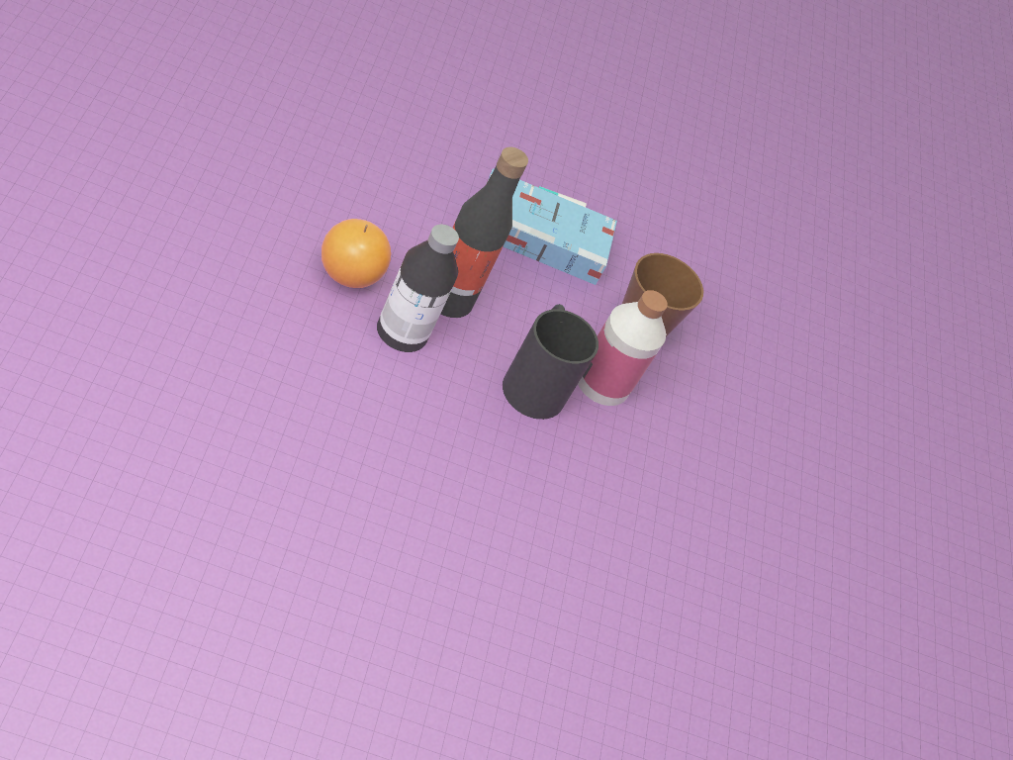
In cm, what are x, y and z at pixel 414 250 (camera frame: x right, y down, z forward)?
(-9.9, -13.8, 149.3)

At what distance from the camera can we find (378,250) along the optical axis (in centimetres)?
155.9

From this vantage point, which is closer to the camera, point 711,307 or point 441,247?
point 441,247

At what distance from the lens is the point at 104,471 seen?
1.347 metres

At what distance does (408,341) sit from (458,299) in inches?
3.44

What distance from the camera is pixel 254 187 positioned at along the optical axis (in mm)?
1648

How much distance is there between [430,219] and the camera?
1716mm

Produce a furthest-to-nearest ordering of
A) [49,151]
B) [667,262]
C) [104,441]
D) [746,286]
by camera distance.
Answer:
1. [746,286]
2. [667,262]
3. [49,151]
4. [104,441]

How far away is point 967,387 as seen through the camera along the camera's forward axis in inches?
73.52

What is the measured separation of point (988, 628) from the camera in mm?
1611

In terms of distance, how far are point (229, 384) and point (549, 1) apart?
92.1cm

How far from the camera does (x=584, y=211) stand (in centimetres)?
176.5

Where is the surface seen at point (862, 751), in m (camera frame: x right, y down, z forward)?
(0.367, 0.384, 1.446)

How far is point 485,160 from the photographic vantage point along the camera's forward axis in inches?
71.59

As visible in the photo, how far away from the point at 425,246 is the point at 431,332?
0.127 m

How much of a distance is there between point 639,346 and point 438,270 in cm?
24.1

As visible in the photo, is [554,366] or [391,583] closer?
[391,583]

